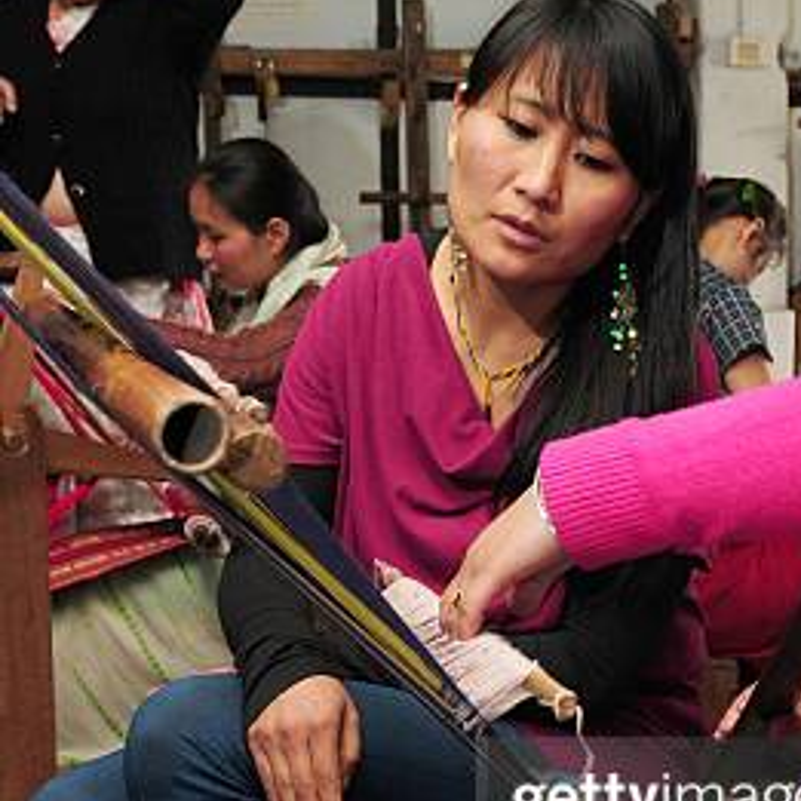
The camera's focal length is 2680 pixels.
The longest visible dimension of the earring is 0.10 meters.
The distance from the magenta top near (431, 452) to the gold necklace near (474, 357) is 0.09 meters.
